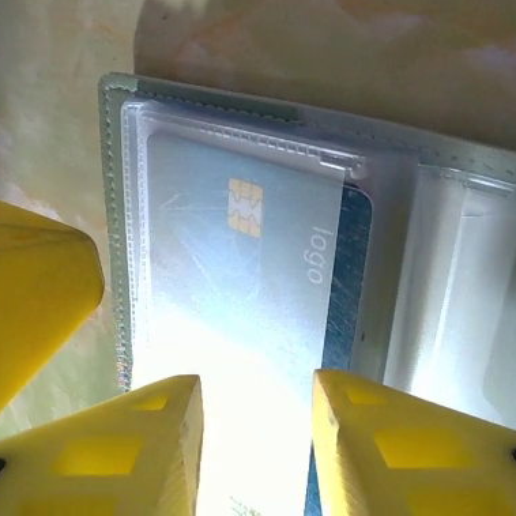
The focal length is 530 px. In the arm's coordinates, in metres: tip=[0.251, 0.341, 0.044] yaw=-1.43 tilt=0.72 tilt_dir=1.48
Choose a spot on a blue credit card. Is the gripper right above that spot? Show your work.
Blue credit card: pixel (258, 240)
Going straight down, the gripper lands at: (309, 356)
Offset right in the image: about -0.012 m
Offset up in the image: about 0.022 m
Image right, in the arm's axes = (cos(yaw), sin(yaw)) = (cos(-1.43), sin(-1.43)) = (0.140, -0.990)
Image up, in the arm's axes = (-sin(yaw), cos(yaw)) = (0.990, 0.140)
Move = offset right * image right + offset up * image up = -0.012 * (0.140, -0.990) + 0.022 * (0.990, 0.140) = (0.020, 0.015) m
Target = tip + move = (0.251, 0.341) + (0.020, 0.015) = (0.271, 0.356) m
Distance to move = sqrt(0.020^2 + 0.015^2) = 0.025 m
Lined up (within 0.02 m)? 0.025 >= 0.02, so no
